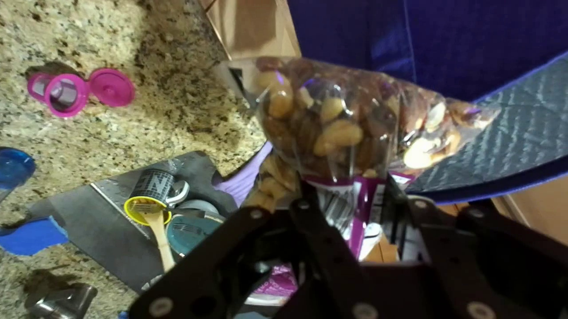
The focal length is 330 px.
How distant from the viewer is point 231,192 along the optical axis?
1.682ft

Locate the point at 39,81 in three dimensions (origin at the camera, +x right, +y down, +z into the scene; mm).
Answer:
(-285, -91, 377)

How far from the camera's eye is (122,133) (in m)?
0.46

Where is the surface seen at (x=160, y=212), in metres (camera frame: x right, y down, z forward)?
(-0.265, 0.112, 0.690)

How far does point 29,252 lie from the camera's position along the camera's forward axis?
635mm

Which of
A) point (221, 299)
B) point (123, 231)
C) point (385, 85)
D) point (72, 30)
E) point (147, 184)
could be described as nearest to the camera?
point (221, 299)

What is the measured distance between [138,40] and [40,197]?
0.37 metres

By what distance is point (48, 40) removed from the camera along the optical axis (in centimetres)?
38.0

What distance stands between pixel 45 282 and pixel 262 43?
0.77m

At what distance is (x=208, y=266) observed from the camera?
9.2cm

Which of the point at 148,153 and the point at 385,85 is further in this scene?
the point at 148,153

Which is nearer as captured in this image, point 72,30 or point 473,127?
point 473,127

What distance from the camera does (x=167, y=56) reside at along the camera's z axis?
0.39 m

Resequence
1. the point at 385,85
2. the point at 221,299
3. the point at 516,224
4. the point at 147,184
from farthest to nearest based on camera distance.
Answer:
the point at 147,184 → the point at 385,85 → the point at 516,224 → the point at 221,299

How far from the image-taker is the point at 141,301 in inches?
3.15

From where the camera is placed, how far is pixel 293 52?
378 mm

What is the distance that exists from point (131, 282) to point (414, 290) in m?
0.81

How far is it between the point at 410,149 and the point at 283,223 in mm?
68

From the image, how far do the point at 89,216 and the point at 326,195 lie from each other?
72.4 centimetres

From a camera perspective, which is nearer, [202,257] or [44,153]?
[202,257]

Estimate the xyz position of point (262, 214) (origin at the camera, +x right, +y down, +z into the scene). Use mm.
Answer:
(-9, 20, 118)

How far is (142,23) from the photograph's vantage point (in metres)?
0.36

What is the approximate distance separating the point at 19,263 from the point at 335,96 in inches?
34.10
